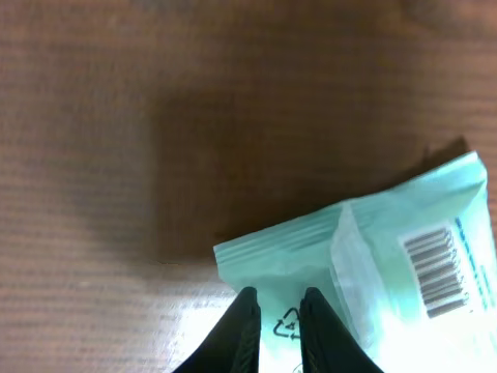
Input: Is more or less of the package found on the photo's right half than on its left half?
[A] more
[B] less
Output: [A]
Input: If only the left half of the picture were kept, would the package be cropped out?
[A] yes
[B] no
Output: [A]
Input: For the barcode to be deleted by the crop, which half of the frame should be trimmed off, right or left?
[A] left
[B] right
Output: [B]
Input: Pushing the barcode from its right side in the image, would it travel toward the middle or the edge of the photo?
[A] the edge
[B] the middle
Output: [B]
